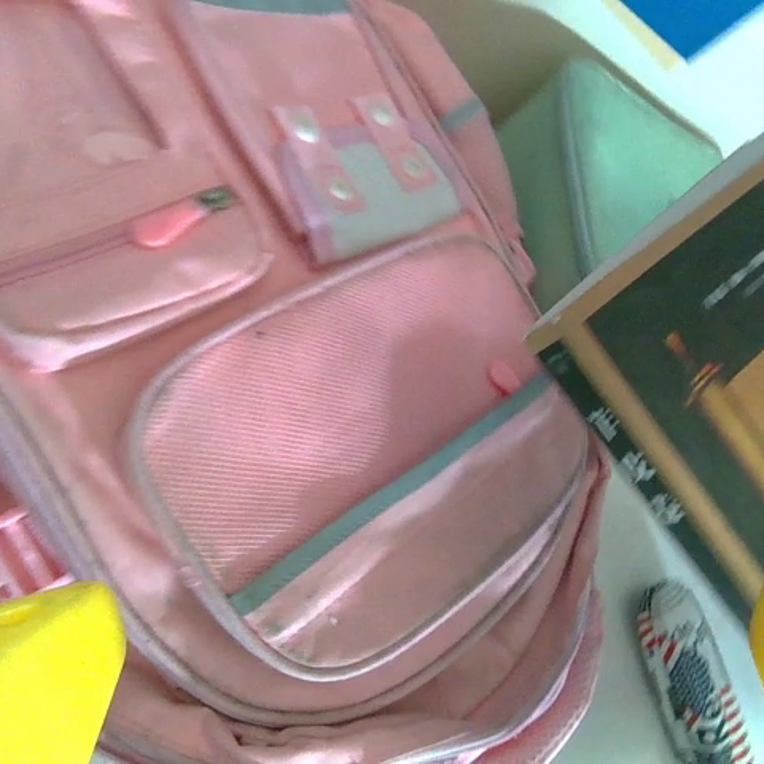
Query: Would a gripper entering from the right border of the photo reach the mint-green case @ (600, 159) sooner than one entering from the left border?
Result: yes
Query: After turning this image 90 degrees to the left, is the curved pink plastic buckle @ (8, 564) in the bottom or top half?
Result: bottom
Query: Which side of the image centre has room free of the mint-green case @ (600, 159), left or right?
Result: left
Query: In a top-bottom mirrored copy of this photo, which side shows the pink bag @ (231, 385), left or right?
Result: left
